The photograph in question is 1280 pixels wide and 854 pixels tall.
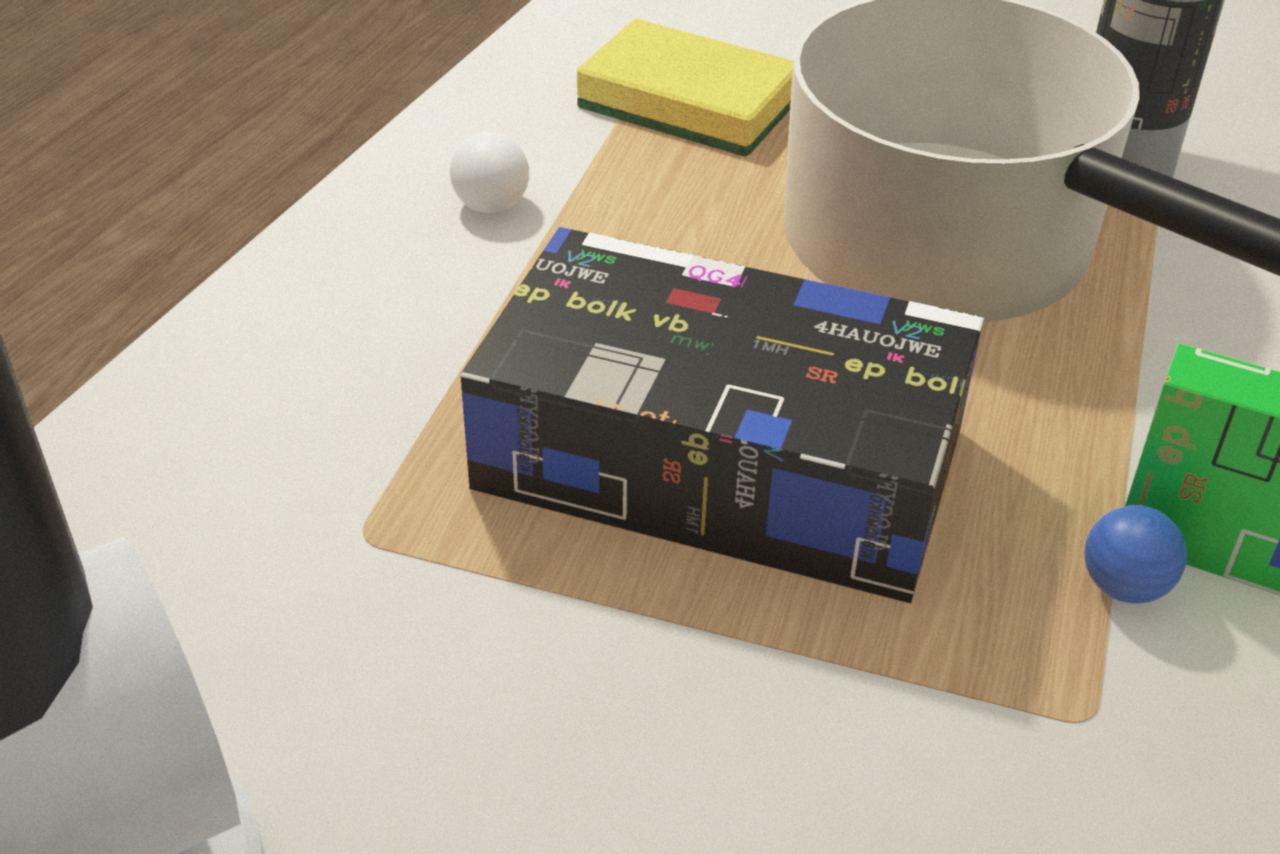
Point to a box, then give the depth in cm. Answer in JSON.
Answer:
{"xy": [722, 408], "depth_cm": 62.3}

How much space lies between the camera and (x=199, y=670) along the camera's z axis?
1.991 ft

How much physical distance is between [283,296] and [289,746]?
0.279m

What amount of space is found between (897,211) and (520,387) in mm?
221

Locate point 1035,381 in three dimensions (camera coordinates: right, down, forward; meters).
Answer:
(0.189, -0.022, 0.744)

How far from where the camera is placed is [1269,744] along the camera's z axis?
0.589 m

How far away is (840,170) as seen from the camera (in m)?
0.749

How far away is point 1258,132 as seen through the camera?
3.009 ft

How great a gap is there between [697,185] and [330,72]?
6.365ft

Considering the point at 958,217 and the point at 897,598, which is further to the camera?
the point at 958,217

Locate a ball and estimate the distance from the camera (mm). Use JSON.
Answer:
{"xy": [1135, 554], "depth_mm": 614}

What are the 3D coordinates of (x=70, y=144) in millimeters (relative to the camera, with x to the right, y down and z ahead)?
(-908, -450, 2478)

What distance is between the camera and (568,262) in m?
0.695

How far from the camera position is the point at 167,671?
431mm

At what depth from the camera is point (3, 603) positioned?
15.76 inches

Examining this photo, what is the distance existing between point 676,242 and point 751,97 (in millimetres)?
117

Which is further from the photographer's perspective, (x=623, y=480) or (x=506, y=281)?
(x=506, y=281)

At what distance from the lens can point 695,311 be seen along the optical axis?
2.198 feet

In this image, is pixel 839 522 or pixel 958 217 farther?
pixel 958 217
